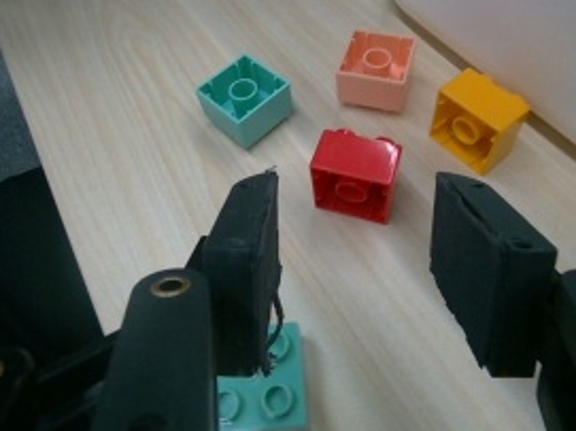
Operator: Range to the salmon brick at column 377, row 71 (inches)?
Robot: approximately 8 inches
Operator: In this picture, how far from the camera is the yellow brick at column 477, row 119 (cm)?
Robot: approximately 19 centimeters
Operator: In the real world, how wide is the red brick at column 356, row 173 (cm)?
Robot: approximately 3 centimeters
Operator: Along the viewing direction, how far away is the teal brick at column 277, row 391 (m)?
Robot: approximately 0.14 meters
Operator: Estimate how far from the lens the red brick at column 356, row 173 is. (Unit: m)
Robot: approximately 0.17 meters
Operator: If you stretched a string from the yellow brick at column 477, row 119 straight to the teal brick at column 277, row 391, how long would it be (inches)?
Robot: approximately 5 inches
